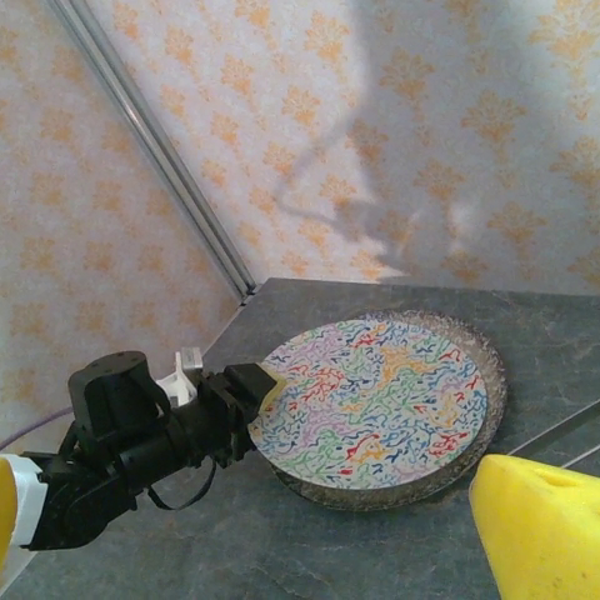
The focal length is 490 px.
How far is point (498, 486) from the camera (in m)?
0.085
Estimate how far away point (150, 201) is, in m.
0.809
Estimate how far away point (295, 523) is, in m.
0.492
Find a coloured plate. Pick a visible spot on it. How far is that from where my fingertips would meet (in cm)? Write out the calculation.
Where the fingertips would meet: at (244, 479), depth ~ 9.3 cm
Coloured plate: at (375, 399), depth ~ 52.2 cm
Forward = object depth - fingertip depth = 52.2 - 9.3 = 42.9 cm
Right of the fingertips ~ 14.2 cm
Down from the fingertips ~ 7.5 cm
Straight-line distance = sqrt(forward**2 + right**2 + down**2) = sqrt(42.9**2 + 14.2**2 + 7.5**2) = 45.8 cm
